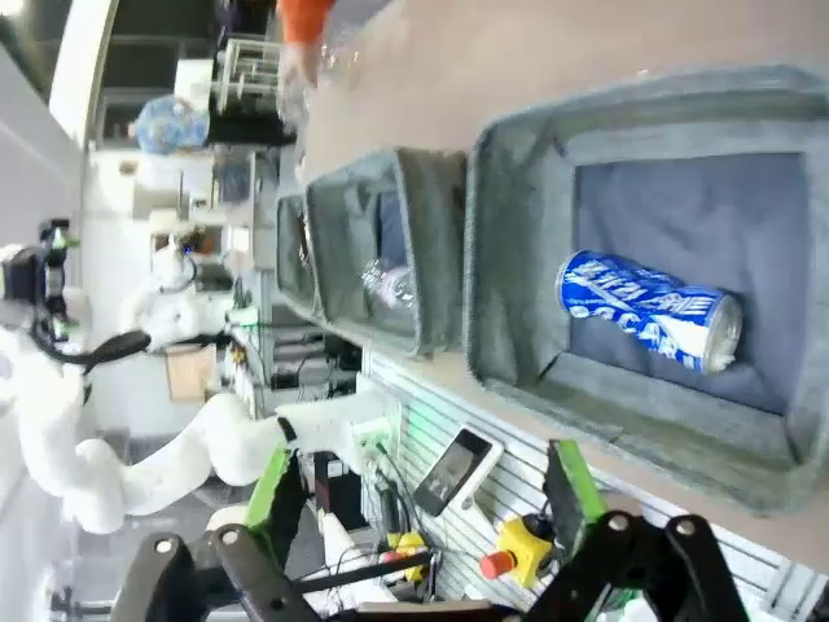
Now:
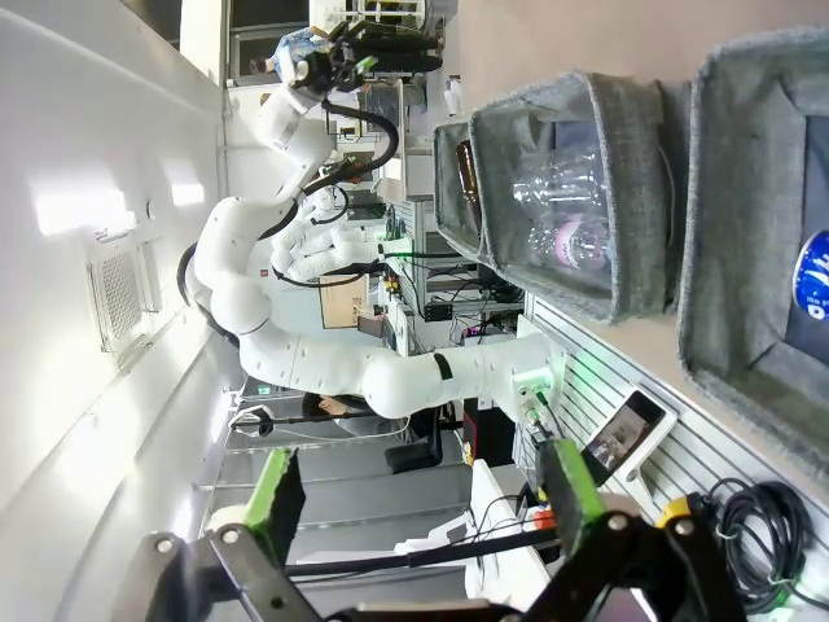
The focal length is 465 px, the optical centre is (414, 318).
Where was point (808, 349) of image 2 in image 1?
[587, 354]
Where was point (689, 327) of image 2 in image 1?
[476, 344]
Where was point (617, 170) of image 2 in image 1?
[417, 225]
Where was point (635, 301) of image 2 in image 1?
[437, 333]
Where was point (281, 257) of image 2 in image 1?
[128, 326]
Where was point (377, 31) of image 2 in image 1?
[237, 104]
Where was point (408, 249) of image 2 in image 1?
[254, 318]
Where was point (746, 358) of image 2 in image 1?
[536, 370]
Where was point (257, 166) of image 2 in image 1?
[110, 233]
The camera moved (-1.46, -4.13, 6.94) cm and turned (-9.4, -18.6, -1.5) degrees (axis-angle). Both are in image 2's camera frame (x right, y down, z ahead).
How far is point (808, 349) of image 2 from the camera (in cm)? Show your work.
Match in image 1: (587, 354)
Lens distortion: too large to triangulate
Estimated depth ≈ 23.3 cm
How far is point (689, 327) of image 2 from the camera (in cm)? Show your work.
Match in image 1: (476, 344)
Lens distortion: too large to triangulate
Estimated depth ≈ 27.4 cm
